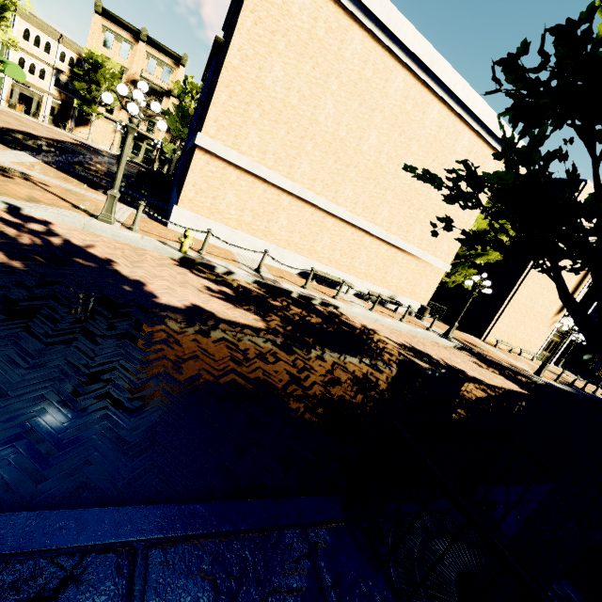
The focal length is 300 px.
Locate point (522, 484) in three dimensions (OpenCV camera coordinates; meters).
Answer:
(3.76, 3.12, 5.11)

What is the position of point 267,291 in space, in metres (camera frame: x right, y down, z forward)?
(-1.06, -0.31, 9.52)

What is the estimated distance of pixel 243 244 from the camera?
40.9 feet

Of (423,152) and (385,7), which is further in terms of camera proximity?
(423,152)

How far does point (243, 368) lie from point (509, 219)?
2272 centimetres

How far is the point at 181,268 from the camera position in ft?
25.9

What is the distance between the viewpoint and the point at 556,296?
22.7 meters

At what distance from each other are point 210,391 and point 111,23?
53122 millimetres

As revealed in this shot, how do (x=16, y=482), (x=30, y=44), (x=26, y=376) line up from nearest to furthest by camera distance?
(x=16, y=482), (x=26, y=376), (x=30, y=44)

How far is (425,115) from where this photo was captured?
43.3ft

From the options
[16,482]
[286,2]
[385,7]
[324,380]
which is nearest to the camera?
[16,482]

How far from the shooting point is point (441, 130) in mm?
13758

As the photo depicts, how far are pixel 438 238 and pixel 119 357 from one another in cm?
1632

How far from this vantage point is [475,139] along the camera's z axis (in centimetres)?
1460

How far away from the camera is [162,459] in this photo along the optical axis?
8.89 feet

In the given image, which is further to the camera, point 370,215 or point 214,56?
point 214,56

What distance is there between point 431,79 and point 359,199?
18.1 feet

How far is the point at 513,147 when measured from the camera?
1.74 meters

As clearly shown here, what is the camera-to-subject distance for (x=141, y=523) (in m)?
2.04

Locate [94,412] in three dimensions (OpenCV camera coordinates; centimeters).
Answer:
(-196, 106, 286)

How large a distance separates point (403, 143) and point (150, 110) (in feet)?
140

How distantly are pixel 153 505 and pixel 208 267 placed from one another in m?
7.38

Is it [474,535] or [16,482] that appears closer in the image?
[16,482]
